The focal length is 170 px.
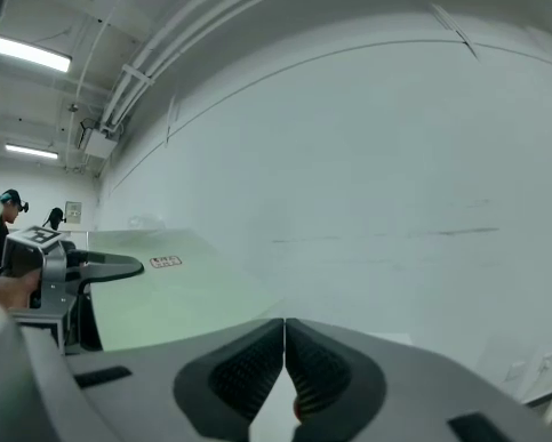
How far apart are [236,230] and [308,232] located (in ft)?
1.28

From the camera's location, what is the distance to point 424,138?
518mm

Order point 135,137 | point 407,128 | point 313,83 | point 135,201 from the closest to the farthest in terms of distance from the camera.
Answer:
point 407,128, point 313,83, point 135,201, point 135,137

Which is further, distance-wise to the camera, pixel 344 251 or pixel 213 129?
pixel 213 129

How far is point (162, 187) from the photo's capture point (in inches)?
52.99

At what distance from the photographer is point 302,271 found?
70.7 cm

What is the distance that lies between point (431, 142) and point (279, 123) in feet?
2.29

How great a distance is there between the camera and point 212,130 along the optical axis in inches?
43.10

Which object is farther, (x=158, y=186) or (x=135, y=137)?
(x=135, y=137)

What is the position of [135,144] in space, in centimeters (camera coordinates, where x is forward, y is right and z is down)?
(196.4, -196.5, -109.8)

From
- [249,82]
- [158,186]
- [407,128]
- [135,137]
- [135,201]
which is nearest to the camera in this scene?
[407,128]

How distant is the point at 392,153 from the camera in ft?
1.90

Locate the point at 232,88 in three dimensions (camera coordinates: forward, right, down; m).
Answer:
(1.064, -0.313, -0.948)

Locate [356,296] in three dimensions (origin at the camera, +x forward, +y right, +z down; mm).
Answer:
(592, 309, 290)

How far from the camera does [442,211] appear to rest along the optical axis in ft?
1.56

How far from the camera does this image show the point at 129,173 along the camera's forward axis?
6.302 feet

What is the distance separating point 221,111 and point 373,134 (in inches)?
38.97

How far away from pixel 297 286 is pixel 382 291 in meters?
0.34

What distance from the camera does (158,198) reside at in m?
1.37

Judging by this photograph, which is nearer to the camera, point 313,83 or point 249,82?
point 313,83

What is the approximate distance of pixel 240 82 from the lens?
103.3 centimetres

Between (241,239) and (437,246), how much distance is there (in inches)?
33.56

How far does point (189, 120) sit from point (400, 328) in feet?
6.24
